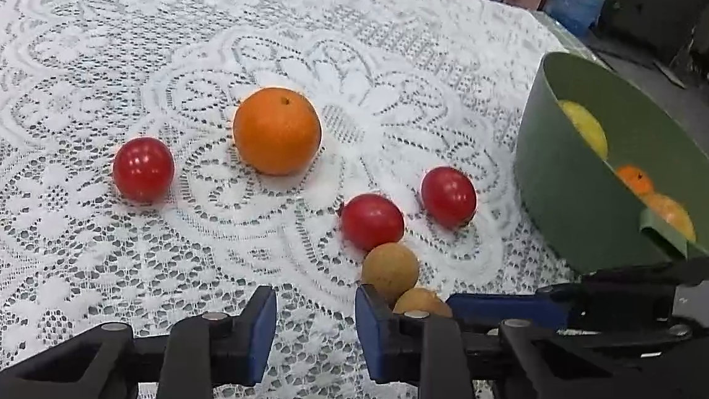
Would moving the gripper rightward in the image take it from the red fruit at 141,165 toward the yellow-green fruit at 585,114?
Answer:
yes
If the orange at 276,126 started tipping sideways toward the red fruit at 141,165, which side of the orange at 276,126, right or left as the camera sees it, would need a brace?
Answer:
left
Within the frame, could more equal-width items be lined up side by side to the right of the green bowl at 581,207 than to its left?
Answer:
no
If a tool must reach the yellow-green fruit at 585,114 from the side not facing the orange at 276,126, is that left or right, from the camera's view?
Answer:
right
